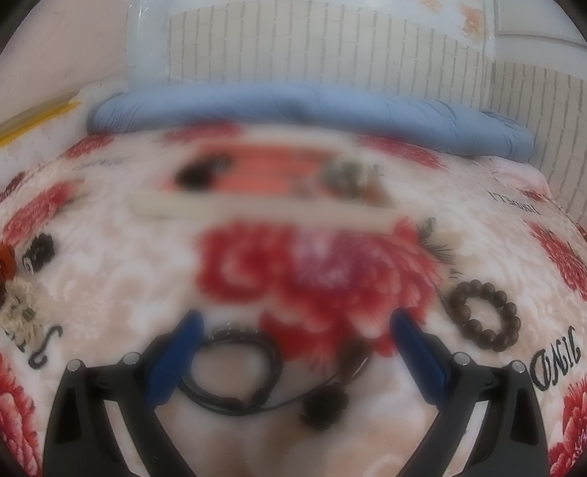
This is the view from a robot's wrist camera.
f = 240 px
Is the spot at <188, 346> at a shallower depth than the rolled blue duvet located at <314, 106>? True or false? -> True
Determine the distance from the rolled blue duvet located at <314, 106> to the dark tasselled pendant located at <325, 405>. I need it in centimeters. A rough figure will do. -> About 78 cm
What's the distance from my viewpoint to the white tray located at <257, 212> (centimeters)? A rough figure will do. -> About 26 cm
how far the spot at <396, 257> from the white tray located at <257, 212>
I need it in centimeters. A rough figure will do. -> About 16 cm
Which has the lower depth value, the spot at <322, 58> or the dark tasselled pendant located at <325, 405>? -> The dark tasselled pendant located at <325, 405>
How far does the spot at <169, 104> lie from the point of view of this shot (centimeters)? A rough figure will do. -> About 67 cm
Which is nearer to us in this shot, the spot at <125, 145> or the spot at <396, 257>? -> The spot at <396, 257>
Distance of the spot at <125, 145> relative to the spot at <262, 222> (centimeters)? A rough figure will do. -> About 65 cm
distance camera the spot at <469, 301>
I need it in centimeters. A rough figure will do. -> About 19 cm
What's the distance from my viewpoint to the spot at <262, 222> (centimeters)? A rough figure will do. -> About 26 cm
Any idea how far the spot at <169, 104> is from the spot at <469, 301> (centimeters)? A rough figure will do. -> About 97 cm
